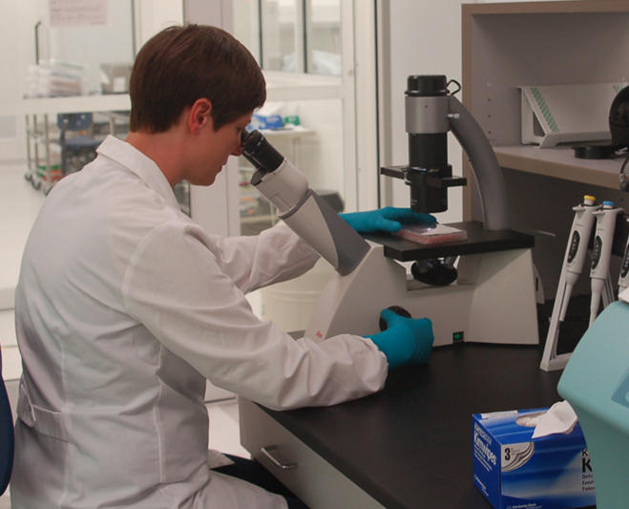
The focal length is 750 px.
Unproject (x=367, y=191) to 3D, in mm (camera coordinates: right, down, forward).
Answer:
(239, -282, 3342)

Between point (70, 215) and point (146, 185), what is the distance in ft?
0.40

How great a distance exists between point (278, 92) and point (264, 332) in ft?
7.05

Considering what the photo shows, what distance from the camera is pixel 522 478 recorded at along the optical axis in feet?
2.86

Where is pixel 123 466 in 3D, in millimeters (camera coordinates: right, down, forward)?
(-275, 305, 1077)

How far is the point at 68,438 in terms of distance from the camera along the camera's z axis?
1.09m

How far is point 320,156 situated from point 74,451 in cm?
234

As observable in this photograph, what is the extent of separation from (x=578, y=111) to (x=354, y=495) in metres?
1.08

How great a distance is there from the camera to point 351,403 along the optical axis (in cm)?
120

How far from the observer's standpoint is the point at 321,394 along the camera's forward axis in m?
1.16

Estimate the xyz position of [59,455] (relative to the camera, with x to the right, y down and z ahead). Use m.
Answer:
(-0.38, 0.30, 1.11)

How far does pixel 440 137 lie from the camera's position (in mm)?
1381

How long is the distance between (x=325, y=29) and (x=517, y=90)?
1.71 meters

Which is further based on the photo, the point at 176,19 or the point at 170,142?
the point at 176,19

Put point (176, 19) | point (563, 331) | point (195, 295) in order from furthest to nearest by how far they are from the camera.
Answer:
point (176, 19) > point (563, 331) > point (195, 295)

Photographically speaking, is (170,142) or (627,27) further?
(627,27)

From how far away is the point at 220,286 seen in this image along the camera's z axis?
1.09m

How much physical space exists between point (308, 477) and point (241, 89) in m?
0.63

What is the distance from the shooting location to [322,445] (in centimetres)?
107

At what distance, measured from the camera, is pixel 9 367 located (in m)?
2.91

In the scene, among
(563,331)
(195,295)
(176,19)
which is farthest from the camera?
(176,19)

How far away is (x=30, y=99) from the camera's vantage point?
2750mm
